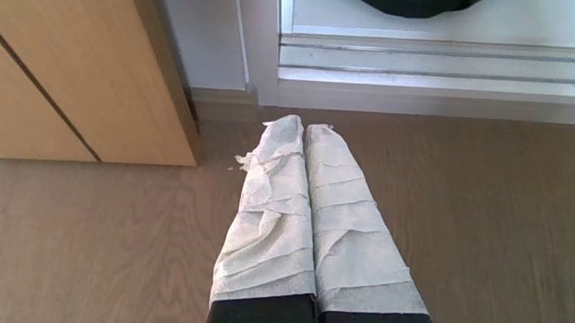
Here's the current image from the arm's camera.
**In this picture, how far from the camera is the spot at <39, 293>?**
Approximately 27.0 in.

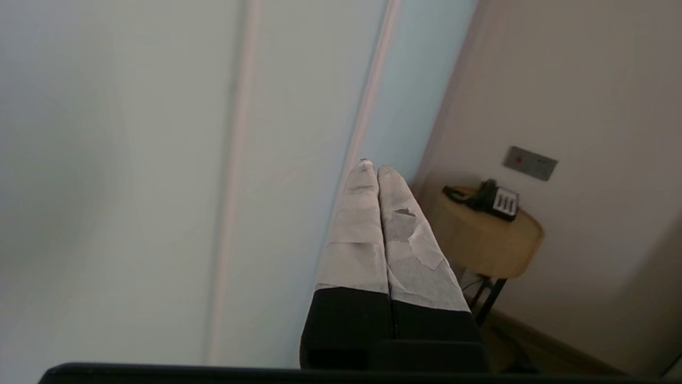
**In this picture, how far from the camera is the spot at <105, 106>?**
Approximately 9.6 in.

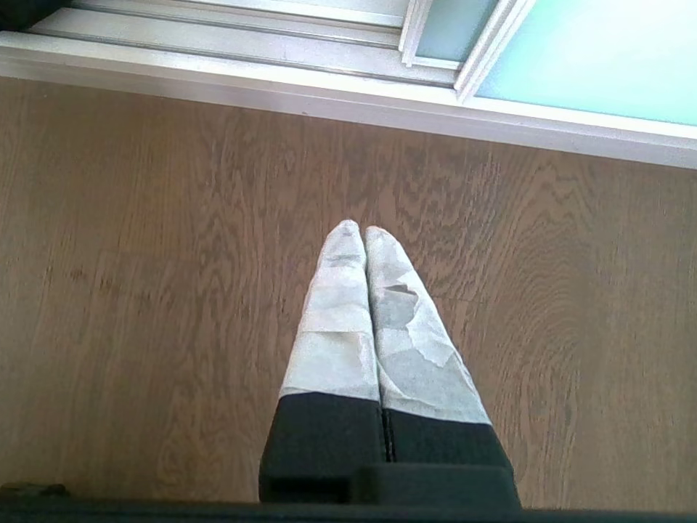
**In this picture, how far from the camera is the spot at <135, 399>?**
Approximately 23.4 in.

